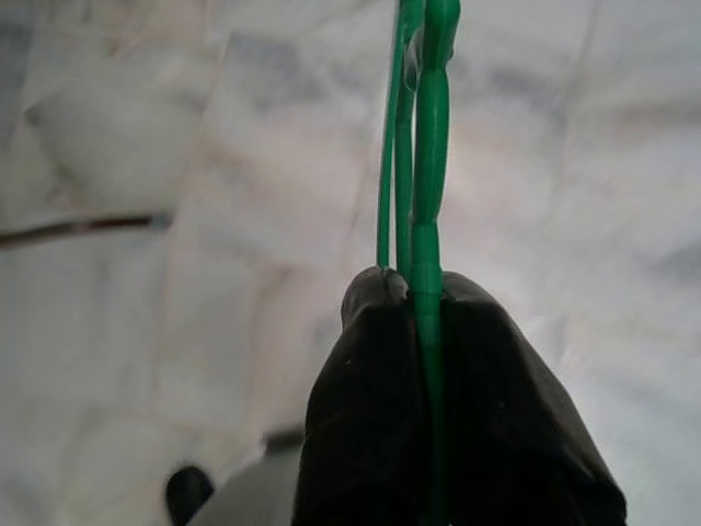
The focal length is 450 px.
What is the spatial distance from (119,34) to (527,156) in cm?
75.0

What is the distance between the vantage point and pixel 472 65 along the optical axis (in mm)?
650

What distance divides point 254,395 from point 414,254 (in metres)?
0.592

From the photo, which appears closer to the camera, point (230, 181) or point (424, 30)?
point (424, 30)

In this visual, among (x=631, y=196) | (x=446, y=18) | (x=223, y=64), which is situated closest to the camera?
(x=446, y=18)

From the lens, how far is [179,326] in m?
0.648

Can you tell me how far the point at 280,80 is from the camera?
695 millimetres

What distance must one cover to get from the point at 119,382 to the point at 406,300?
2.292 feet

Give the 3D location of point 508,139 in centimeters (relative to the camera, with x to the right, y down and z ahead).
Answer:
(22.6, -17.0, 63.1)

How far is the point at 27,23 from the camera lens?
83.1 cm

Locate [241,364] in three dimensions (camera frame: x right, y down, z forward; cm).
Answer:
(-15.4, 14.9, 62.5)

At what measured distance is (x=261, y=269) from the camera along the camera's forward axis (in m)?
0.642

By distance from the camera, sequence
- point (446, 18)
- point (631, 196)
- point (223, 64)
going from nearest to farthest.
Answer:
point (446, 18)
point (631, 196)
point (223, 64)

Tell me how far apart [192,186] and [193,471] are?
43.0cm

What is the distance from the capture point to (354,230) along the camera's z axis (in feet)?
2.075

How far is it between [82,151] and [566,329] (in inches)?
34.00

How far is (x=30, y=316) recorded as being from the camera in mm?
756

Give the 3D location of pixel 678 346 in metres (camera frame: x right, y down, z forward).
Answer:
(0.431, 0.115, 0.579)

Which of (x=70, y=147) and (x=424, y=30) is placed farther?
(x=70, y=147)

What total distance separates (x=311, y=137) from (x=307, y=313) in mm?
261

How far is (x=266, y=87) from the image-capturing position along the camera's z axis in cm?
70.5

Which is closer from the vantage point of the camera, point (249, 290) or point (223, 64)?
point (249, 290)

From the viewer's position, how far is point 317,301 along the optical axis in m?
0.626
